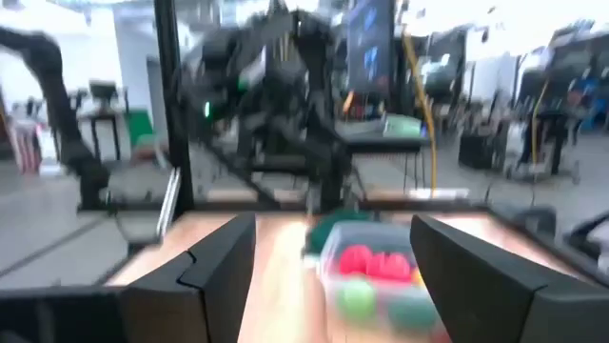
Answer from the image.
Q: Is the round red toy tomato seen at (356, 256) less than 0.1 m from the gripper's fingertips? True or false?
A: false
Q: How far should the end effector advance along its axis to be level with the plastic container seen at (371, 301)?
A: Around 0.184 m forward.
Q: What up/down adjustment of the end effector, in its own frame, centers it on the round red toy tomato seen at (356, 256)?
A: It's 0.213 m down.
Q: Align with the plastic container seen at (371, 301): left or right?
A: Easy: right.
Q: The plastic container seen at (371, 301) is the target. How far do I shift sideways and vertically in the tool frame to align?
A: It's 0.068 m right and 0.203 m down in the gripper's frame.
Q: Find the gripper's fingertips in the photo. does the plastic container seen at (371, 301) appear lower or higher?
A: The plastic container seen at (371, 301) is lower in the photo.
